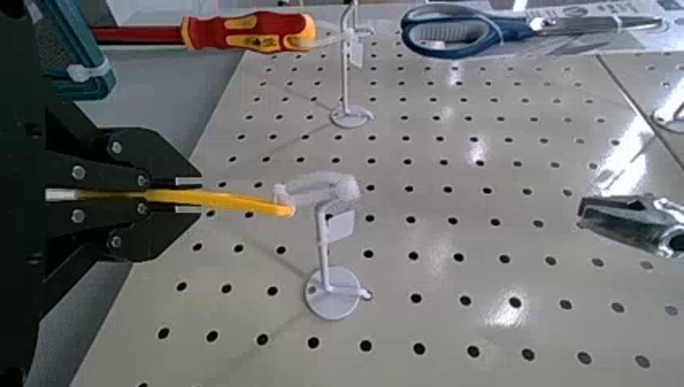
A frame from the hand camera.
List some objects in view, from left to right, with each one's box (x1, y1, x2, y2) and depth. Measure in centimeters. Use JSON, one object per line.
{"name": "red yellow screwdriver", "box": [92, 11, 316, 53], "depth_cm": 25.1}
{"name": "white plastic stand", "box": [331, 0, 374, 129], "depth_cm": 31.9}
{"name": "blue handled scissors", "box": [400, 3, 663, 60], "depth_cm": 24.4}
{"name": "metal pliers", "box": [578, 194, 684, 258], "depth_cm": 11.8}

